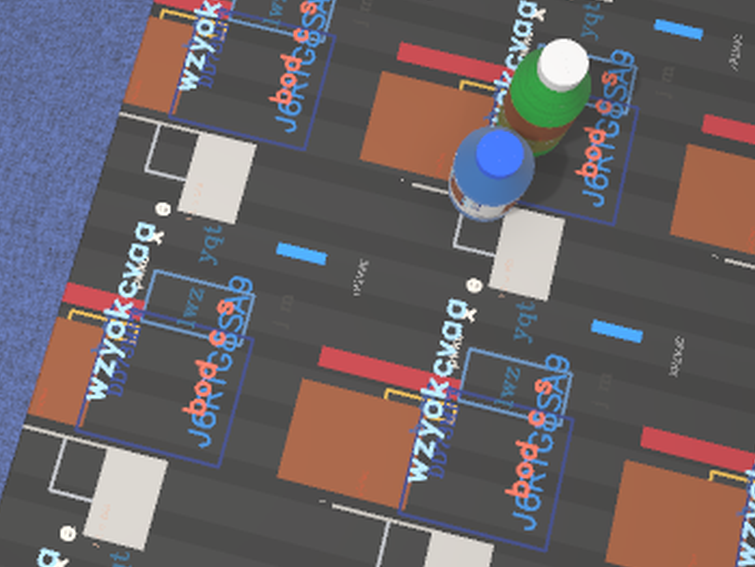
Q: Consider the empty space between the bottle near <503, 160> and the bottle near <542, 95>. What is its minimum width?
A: 0.8cm
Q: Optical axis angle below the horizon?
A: 85 degrees
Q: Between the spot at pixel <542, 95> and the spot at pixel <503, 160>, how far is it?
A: 4.8cm
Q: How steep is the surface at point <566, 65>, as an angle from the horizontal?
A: 0 degrees
